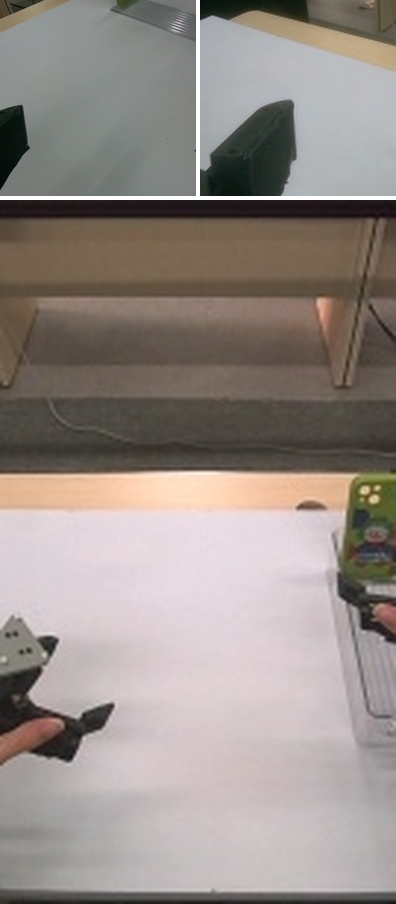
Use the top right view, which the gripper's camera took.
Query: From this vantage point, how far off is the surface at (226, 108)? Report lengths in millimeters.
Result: about 388 millimeters
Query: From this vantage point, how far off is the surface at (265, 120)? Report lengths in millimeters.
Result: about 85 millimeters
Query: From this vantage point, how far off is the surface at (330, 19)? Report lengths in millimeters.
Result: about 2086 millimeters
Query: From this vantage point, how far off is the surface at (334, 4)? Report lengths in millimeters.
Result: about 2303 millimeters
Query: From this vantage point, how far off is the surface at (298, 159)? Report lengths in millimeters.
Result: about 298 millimeters
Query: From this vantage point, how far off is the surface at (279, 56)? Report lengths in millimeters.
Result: about 471 millimeters
